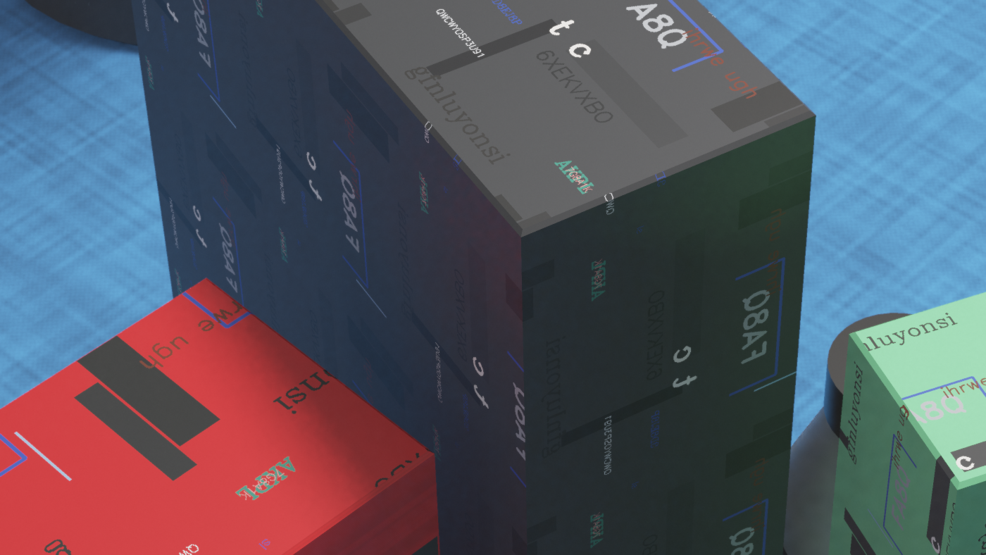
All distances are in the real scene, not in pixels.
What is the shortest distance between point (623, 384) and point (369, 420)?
1.78 inches

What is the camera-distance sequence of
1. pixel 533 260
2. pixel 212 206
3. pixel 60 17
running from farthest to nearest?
pixel 60 17 > pixel 212 206 > pixel 533 260

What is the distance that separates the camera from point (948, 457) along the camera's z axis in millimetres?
469

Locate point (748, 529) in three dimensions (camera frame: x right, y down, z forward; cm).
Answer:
(4.9, 4.9, 54.6)

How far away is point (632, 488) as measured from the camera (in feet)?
1.699

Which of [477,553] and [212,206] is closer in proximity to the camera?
[477,553]

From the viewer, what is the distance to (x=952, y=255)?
30.42 inches

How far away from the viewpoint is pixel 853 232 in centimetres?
78.0

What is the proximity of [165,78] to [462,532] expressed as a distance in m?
0.130

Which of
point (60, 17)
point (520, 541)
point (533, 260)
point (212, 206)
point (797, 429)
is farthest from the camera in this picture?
point (60, 17)

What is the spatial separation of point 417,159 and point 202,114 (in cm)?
11.6

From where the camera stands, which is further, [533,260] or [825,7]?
[825,7]

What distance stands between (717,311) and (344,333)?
0.094 metres

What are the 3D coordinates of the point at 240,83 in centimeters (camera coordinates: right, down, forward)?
(-5.0, -3.8, 56.1)

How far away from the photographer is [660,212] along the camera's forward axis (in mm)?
473

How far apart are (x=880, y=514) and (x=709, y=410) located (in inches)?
1.46

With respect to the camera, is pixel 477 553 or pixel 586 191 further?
pixel 477 553

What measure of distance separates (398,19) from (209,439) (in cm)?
8.1

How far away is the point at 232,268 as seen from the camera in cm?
61.6

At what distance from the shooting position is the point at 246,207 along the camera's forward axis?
58.9cm

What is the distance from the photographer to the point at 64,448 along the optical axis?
1.628 feet

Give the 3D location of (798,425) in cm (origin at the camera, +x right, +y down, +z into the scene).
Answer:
(7.9, 3.8, 72.8)

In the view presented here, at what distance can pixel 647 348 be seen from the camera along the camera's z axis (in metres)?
0.494
